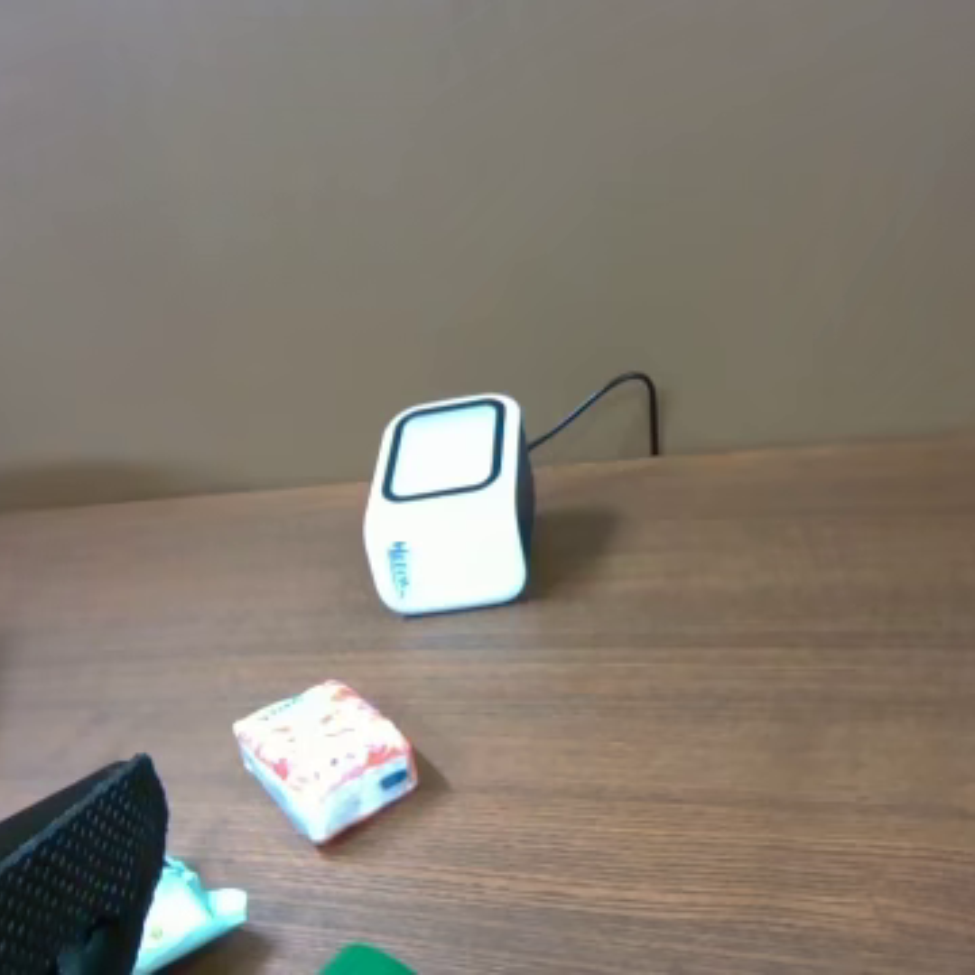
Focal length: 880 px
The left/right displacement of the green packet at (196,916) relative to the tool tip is 0.139 m left.
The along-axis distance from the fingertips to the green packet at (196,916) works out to 0.144 m.
